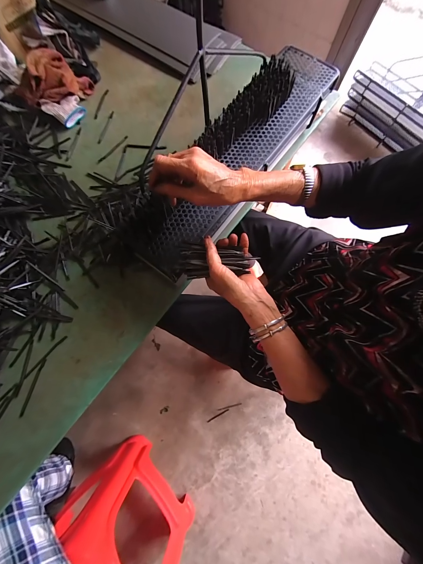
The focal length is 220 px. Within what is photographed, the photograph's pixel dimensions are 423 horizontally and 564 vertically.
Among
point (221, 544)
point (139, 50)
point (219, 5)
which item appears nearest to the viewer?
point (139, 50)

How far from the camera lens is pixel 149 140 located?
0.56 meters

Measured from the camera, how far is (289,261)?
51.5 centimetres

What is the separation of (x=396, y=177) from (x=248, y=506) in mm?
1213

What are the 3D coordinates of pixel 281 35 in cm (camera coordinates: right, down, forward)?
(43.1, -151.7, 134.1)

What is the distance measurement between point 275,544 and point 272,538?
2.1 centimetres

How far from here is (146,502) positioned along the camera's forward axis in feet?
2.97

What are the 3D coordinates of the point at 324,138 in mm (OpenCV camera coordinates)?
(657, -831, 1262)

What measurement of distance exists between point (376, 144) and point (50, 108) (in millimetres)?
1504

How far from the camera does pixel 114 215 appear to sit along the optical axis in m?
0.50

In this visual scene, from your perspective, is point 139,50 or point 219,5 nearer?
point 139,50

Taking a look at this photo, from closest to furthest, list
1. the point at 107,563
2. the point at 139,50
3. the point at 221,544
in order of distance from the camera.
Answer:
the point at 107,563, the point at 139,50, the point at 221,544

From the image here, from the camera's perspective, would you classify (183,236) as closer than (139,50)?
Yes

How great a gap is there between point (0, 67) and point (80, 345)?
78.8 centimetres

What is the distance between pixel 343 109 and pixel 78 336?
66.93 inches

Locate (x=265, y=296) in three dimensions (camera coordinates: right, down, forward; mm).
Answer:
(80, 21, 322)

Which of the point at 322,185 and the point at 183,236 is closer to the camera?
the point at 322,185

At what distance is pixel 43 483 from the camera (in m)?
0.53

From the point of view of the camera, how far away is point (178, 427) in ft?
3.11

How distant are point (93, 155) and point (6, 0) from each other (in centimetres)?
41.8

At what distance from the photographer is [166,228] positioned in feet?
1.35

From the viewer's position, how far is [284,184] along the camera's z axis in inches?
12.91

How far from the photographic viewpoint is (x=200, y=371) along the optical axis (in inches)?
39.18
